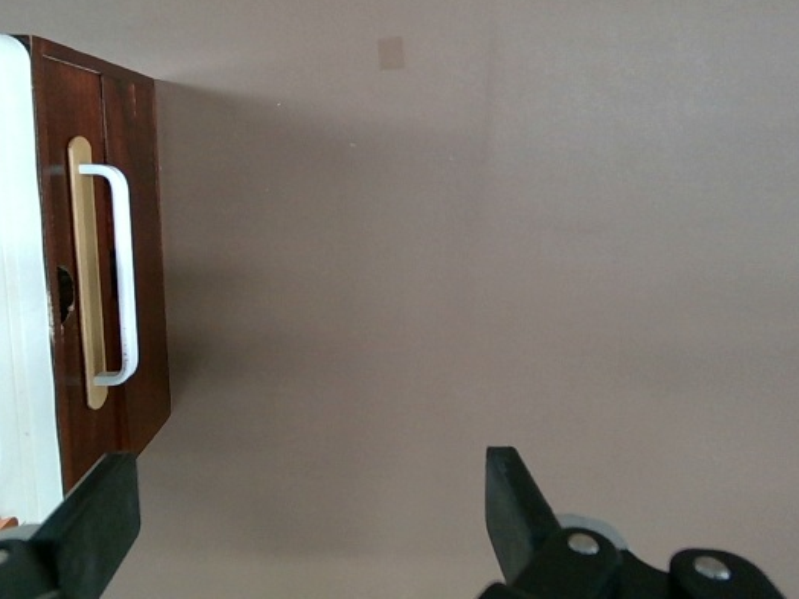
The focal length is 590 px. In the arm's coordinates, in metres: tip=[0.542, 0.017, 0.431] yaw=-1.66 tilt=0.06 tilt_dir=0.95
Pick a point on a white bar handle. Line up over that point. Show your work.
White bar handle: at (121, 273)
Where the gripper would land: (357, 236)
Gap right in the image ≈ -0.174 m
Gap up in the image ≈ -0.010 m
Image right, in the arm's axes = (cos(yaw), sin(yaw)) = (cos(-1.66), sin(-1.66)) = (-0.089, -0.996)
Image up, in the arm's axes = (-sin(yaw), cos(yaw)) = (0.996, -0.089)
Move = gap right × image right + gap up × image up = -0.174 × (-0.089, -0.996) + (-0.010) × (0.996, -0.089) = (0.006, 0.174) m
New position = tip + move = (0.542, 0.017) + (0.006, 0.174) = (0.548, 0.191) m
Length of the move = √(0.006² + 0.174²) = 0.174 m
Lined up to begin with (within 0.02 m)? 0.174 ≥ 0.02, so no
